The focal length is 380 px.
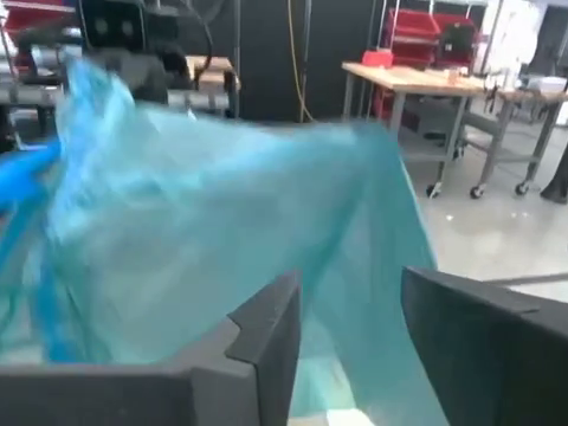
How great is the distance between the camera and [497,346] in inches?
2.35

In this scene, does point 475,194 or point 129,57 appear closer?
point 129,57

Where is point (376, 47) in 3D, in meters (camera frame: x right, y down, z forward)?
(1.135, -2.008, 4.581)

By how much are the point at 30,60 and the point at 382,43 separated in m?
4.88

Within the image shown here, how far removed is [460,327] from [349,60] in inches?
199.48

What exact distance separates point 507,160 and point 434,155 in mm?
706

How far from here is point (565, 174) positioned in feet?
10.90

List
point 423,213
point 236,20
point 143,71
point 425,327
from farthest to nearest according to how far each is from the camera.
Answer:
1. point 236,20
2. point 423,213
3. point 143,71
4. point 425,327

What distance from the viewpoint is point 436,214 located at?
122.14 inches

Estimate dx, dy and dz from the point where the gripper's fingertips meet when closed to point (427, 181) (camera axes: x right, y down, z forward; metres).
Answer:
(1.376, -0.323, 3.502)

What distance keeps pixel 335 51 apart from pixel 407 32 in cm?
86.8

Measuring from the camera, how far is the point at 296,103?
4.88 m

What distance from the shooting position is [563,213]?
3.24 metres

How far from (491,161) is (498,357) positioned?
12.105 ft

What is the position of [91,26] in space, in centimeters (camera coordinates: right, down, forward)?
(-14.4, -14.1, 30.0)

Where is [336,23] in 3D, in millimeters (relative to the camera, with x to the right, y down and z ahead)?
(633, -2258, 4515)

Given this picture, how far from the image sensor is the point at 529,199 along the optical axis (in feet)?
11.31

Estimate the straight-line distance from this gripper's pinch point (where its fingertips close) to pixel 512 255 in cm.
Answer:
301.0

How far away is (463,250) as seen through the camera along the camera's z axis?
8.719 feet

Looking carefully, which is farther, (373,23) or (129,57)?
(373,23)

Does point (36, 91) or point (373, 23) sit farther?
point (373, 23)

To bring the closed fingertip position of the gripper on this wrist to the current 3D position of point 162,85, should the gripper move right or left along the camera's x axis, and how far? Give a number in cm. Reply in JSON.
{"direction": "left", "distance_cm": 11.0}

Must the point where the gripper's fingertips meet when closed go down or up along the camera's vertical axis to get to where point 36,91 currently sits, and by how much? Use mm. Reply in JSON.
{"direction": "up", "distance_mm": 107}

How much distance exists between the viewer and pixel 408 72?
11.155ft

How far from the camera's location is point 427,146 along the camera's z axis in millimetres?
3439

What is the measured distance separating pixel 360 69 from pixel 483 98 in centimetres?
115.5

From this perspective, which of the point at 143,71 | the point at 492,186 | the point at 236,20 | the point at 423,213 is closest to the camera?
the point at 143,71
